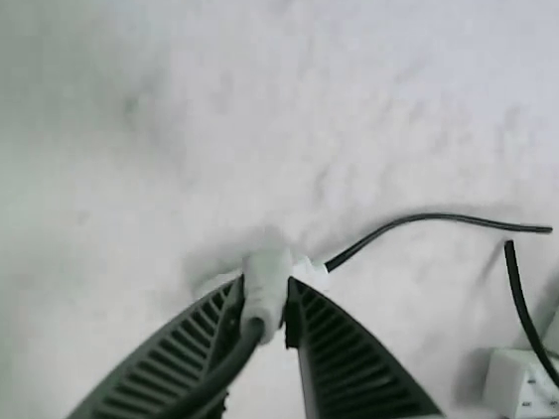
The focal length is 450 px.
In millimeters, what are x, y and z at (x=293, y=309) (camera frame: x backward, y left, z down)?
(-120, -4, 27)

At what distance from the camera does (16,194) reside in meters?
0.175

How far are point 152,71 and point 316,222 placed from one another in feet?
0.319

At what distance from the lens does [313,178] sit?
0.685 feet

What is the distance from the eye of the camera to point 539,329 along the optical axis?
0.250m

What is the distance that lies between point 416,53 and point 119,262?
0.557 ft

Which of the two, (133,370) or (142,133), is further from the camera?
(142,133)

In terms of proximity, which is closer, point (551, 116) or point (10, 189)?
point (10, 189)

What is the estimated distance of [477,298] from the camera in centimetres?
23.7

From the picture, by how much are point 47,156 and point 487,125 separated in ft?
0.685

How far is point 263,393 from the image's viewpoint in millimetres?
206

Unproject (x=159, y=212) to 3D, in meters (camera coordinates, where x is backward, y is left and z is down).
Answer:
(-0.190, 0.051, 0.001)

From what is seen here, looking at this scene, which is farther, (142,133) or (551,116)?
(551,116)

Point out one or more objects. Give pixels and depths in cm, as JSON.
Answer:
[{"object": "white two-prong plug", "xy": [265, 275], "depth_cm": 12.6}]

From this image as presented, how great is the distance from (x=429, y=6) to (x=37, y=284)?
218mm

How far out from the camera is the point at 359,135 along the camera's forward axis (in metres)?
0.214

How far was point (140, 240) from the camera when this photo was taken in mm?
189

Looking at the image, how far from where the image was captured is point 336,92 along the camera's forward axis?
210mm
